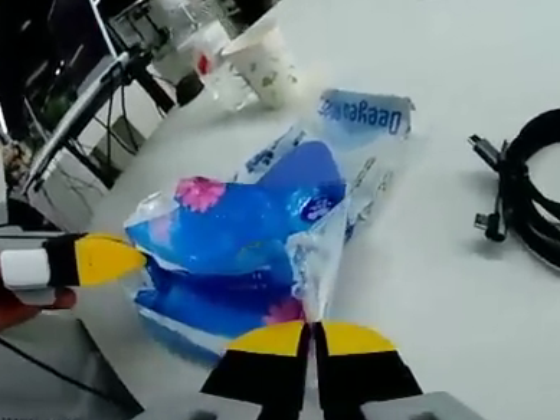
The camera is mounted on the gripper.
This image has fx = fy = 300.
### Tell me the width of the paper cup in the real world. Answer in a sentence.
Measured across, the paper cup comes to 5.1 centimeters.

